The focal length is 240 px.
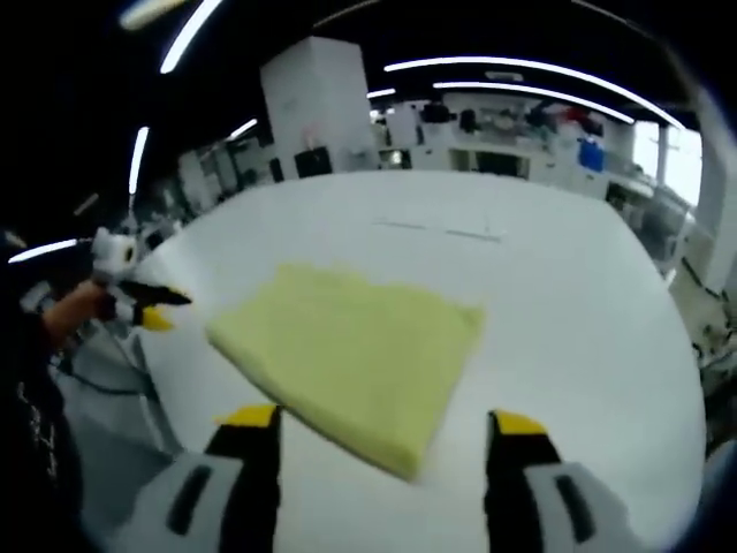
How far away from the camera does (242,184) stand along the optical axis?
4914 mm

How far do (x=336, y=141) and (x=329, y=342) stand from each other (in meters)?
2.866

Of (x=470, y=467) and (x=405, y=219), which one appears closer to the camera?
(x=470, y=467)

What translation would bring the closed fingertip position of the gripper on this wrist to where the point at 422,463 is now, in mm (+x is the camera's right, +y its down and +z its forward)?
(25, 86, 41)

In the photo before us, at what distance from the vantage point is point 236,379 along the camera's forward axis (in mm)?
260

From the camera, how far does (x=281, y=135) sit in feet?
7.953

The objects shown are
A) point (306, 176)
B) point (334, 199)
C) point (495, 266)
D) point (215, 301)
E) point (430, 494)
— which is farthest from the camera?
point (306, 176)

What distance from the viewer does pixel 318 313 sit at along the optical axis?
33.4cm

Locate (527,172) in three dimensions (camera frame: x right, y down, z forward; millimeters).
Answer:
(1388, -1173, 1718)

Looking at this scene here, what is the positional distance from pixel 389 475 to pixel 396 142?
2665 mm

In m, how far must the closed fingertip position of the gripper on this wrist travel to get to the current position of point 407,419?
0.097

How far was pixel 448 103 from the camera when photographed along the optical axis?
454.0 cm

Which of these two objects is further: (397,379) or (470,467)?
(397,379)

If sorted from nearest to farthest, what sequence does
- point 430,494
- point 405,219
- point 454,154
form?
point 430,494
point 405,219
point 454,154

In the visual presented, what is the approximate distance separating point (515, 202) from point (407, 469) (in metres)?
0.718

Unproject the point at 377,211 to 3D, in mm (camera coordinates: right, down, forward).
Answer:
(-6, -235, 629)

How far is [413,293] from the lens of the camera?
0.339 meters

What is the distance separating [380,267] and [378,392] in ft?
0.751

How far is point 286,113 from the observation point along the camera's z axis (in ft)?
7.180

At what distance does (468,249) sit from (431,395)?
0.971 feet

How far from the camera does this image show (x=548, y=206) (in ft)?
1.839

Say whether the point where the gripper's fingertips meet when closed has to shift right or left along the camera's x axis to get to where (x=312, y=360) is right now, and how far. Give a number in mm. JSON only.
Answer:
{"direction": "left", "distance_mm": 91}

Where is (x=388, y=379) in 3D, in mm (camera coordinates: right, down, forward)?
(10, 85, 241)

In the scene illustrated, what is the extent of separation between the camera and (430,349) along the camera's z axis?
26.0 centimetres

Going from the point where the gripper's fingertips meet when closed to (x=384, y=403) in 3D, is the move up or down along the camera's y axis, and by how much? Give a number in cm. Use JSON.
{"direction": "down", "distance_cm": 4.9}

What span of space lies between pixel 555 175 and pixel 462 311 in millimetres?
2239

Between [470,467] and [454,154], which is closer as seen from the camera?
[470,467]
